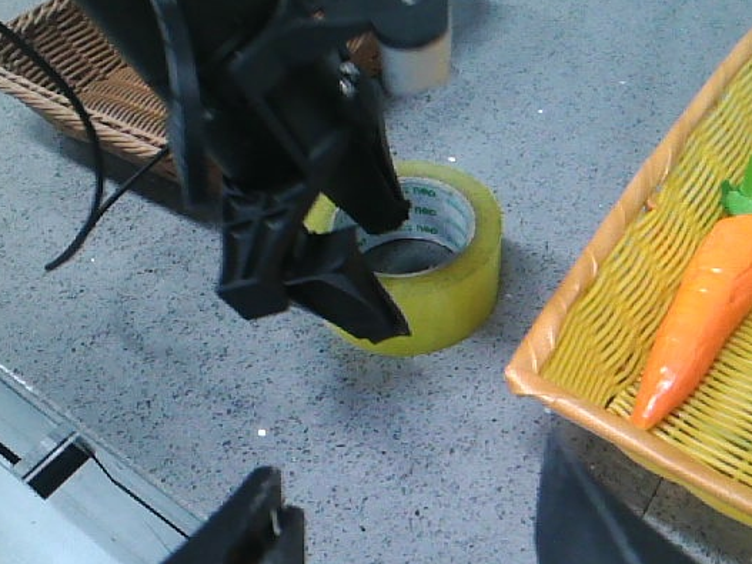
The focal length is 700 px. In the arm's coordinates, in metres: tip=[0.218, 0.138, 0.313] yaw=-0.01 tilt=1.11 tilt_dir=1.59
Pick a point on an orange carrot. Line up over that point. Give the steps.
Orange carrot: pixel (705, 316)
Spot straight below the gripper: below the image
Gap right in the image ~ 0.133 m
Gap up in the image ~ 0.178 m
Image right, in the arm's axes = (cos(yaw), sin(yaw)) = (cos(-0.01), sin(-0.01)) = (1.000, -0.010)
Image up, in the arm's axes = (-sin(yaw), cos(yaw)) = (0.010, 1.000)
Move = gap right * image right + gap up * image up = 0.133 * (1.000, -0.010) + 0.178 * (0.010, 1.000) = (0.135, 0.177) m
Goal = tip + move = (0.218, 0.138) + (0.135, 0.177) = (0.353, 0.315) m
Distance to move = sqrt(0.135**2 + 0.177**2) = 0.223 m
Lined up already (within 0.02 m)? 0.223 >= 0.02, so no
